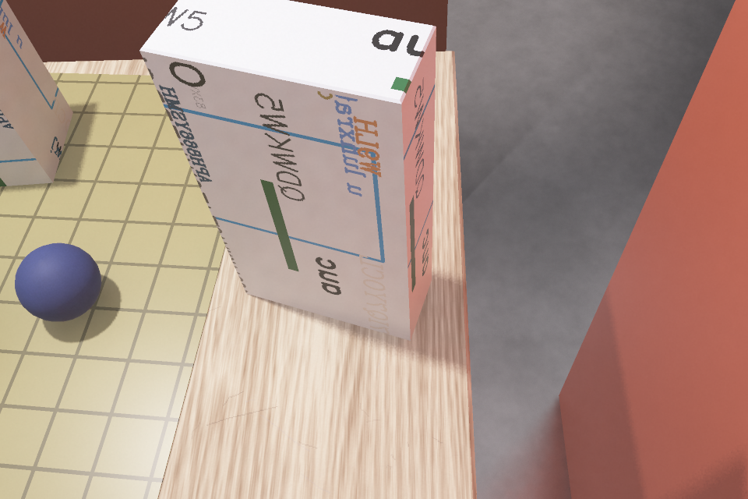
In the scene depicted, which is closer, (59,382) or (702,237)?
(59,382)

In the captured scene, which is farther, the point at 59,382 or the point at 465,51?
the point at 465,51

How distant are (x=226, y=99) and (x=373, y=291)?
4.55 inches

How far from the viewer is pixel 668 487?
546 mm

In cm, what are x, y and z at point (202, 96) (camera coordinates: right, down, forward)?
(-5.8, -5.2, 23.1)

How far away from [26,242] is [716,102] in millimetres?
442

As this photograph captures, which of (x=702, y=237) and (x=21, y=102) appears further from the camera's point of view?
(x=702, y=237)

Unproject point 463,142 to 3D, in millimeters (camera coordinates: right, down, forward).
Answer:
(166, -200, 1262)

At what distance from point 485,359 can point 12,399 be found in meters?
0.776

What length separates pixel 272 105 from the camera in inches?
8.75

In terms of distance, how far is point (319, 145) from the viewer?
0.231 meters

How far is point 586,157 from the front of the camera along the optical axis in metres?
1.223

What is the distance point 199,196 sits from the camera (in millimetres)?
394

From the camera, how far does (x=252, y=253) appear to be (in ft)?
1.035

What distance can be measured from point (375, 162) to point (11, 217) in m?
0.269

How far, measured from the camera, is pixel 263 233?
11.64 inches

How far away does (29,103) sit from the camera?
1.264 feet

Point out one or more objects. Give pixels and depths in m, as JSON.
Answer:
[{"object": "box", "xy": [309, 149], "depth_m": 0.235}]
